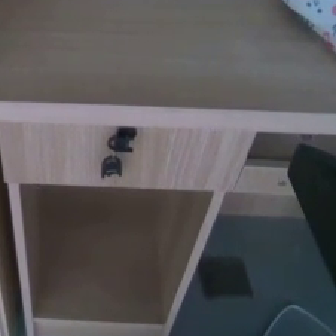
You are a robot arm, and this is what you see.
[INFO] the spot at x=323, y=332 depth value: 1156 millimeters.
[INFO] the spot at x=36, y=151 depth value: 558 millimeters.
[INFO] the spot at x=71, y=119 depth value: 512 millimeters.
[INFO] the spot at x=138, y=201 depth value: 1157 millimeters.
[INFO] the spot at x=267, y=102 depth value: 556 millimeters.
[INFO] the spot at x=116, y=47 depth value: 582 millimeters.
